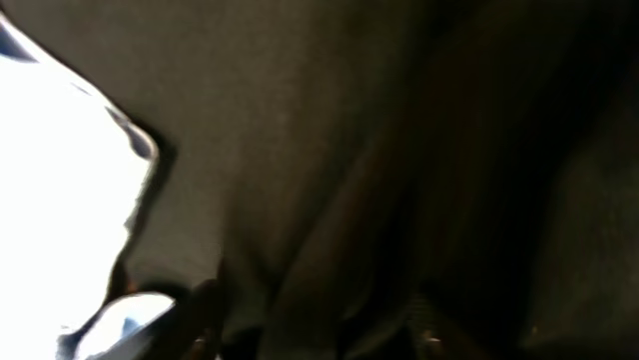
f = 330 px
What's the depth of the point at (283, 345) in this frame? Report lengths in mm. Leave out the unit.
116
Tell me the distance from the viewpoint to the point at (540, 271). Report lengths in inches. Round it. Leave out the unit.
3
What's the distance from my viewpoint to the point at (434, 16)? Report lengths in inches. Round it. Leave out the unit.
3
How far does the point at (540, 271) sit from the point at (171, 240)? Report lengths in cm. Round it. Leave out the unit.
11
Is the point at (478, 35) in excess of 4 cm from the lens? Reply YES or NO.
YES
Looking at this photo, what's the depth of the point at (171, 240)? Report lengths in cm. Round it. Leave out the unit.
11
